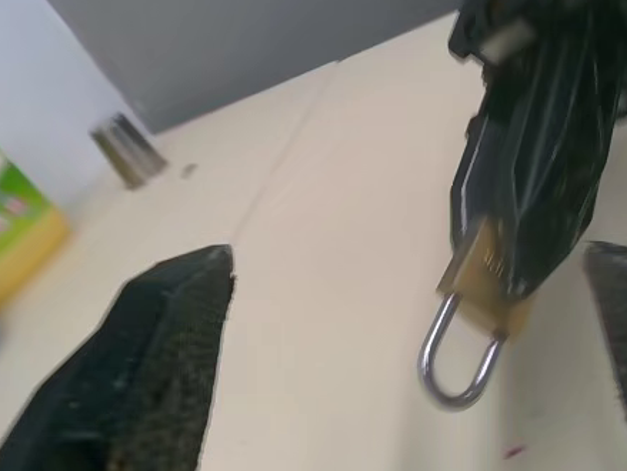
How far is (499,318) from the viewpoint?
122mm

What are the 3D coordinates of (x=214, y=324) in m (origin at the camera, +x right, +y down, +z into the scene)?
(-0.016, 0.014, 0.093)

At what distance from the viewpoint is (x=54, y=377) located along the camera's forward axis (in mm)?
66

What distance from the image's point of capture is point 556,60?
0.13 m

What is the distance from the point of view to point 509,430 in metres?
0.19

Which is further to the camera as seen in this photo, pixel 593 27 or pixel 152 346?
pixel 593 27

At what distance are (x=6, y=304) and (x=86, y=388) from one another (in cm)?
57.6

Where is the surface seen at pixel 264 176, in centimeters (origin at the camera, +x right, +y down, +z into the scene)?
(-4.0, -5.1, 48.3)

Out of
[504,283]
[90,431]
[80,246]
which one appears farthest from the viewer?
[80,246]

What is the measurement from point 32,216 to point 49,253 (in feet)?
0.14

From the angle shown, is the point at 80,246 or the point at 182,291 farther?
the point at 80,246

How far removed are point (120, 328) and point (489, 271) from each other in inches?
3.11

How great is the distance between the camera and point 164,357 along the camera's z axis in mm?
71

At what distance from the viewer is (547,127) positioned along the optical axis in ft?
0.40

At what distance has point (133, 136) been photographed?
0.63m

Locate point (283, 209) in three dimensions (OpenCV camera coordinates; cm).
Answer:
(-2.1, -2.0, 42.1)

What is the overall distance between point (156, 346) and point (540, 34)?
0.12 m

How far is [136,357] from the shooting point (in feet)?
0.22

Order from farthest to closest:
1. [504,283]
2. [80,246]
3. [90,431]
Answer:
[80,246] → [504,283] → [90,431]

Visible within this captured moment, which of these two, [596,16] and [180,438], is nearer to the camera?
[180,438]

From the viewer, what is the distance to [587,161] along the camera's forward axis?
12.0cm

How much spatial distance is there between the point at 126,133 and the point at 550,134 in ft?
1.87

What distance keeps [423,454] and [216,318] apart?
14.4 centimetres
